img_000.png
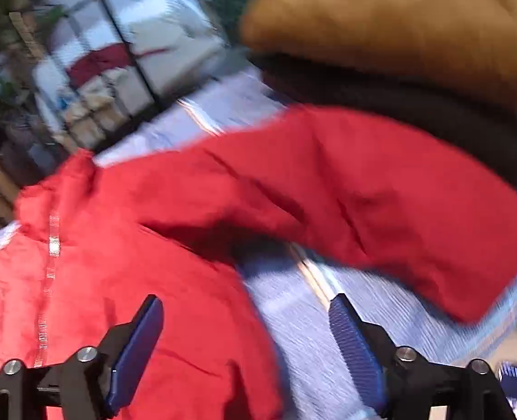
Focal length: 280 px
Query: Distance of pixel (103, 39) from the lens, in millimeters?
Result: I'd say 1384 millimetres.
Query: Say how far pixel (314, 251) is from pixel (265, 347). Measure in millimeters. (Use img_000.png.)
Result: It's about 113 millimetres.
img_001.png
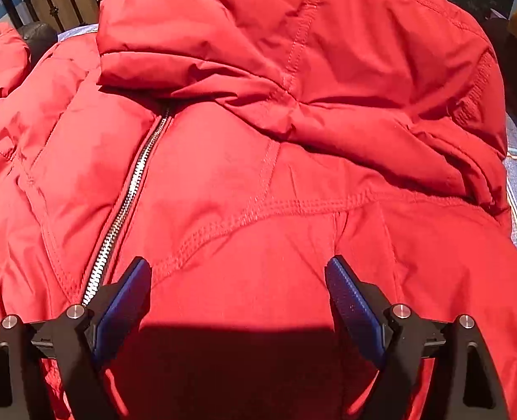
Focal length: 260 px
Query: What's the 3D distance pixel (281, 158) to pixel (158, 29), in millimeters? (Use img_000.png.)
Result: Close to 1807 millimetres.
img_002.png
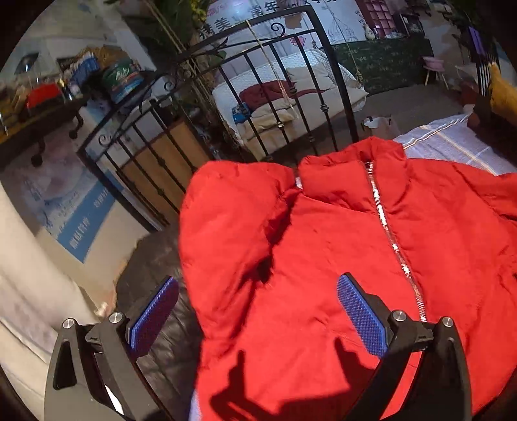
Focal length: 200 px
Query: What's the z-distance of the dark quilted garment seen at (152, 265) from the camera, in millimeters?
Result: Its depth is about 360 millimetres.
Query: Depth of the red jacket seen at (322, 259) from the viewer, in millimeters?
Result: 268 millimetres.
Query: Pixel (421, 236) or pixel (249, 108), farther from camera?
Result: Pixel (249, 108) is the farther one.
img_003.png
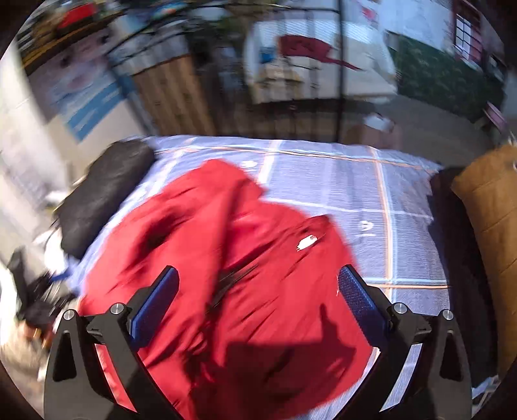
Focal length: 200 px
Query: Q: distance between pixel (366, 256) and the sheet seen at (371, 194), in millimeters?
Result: Straight line: 146 millimetres.
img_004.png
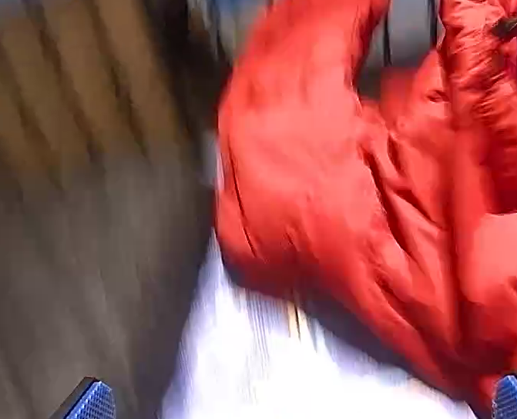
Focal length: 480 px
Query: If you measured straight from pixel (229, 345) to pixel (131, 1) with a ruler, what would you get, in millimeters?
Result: The distance is about 762 millimetres.
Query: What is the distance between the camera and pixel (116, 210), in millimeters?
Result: 410 millimetres.
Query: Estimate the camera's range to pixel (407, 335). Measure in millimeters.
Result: 285 millimetres.
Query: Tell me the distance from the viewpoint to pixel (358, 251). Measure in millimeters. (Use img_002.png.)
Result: It's about 254 millimetres away.
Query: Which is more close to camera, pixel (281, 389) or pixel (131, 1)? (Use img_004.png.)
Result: Pixel (281, 389) is closest.
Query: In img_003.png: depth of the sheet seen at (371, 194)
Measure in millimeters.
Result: I'd estimate 387 millimetres.
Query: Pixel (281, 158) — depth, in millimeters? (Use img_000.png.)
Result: It's about 223 millimetres away.
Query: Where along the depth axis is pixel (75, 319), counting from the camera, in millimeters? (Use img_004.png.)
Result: Its depth is about 324 millimetres.
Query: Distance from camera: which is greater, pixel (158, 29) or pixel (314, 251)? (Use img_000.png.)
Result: That's pixel (158, 29).
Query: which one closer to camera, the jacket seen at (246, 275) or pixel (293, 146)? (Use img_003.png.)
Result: The jacket seen at (246, 275) is nearer the lens.
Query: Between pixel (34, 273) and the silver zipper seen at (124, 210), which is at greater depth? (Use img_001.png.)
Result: The more distant is the silver zipper seen at (124, 210).
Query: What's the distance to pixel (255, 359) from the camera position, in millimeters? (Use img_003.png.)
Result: The camera is 222 millimetres from pixel (255, 359).
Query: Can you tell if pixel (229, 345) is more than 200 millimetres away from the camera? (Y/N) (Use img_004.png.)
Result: Y
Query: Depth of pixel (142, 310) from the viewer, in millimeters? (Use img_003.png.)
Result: Around 68 millimetres.
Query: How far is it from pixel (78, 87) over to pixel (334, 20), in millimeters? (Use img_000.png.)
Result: Around 1725 millimetres.
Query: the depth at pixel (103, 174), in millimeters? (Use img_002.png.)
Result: Close to 835 millimetres.
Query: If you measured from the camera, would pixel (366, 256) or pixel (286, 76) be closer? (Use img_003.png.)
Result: Pixel (366, 256).
